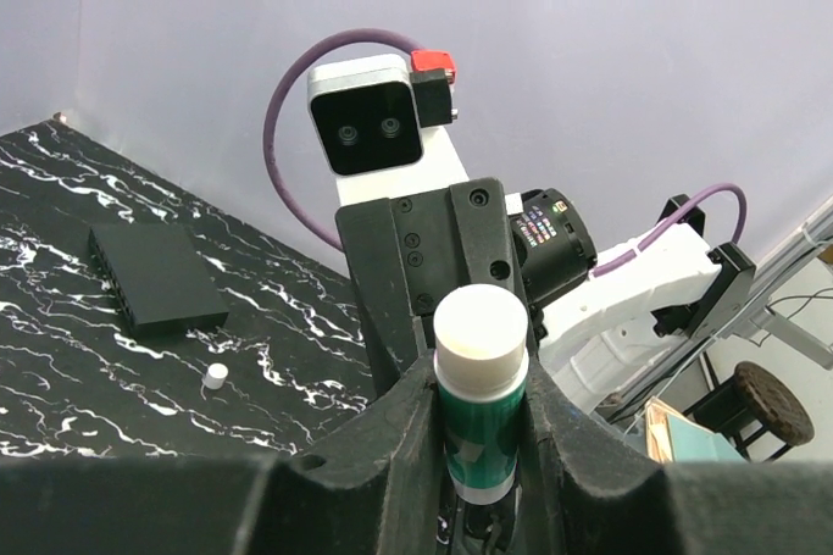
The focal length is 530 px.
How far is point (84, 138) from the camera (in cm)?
73.6
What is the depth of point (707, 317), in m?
0.474
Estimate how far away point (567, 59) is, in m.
0.675
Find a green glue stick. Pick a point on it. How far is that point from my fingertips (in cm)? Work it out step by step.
Where the fingertips would meet: at (480, 360), depth ~ 14.9 cm
Green glue stick: at (482, 314), depth ~ 9.7 cm
Ahead = object depth - fingertip depth = 9.7 - 14.9 = -5.2 cm
Right of the fingertips ~ 0.1 cm
Down from the fingertips ~ -1.5 cm
Total distance = sqrt(ahead**2 + right**2 + down**2) = sqrt((-5.2)**2 + 0.1**2 + (-1.5)**2) = 5.4 cm
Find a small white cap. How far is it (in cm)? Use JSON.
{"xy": [216, 372], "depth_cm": 57.7}
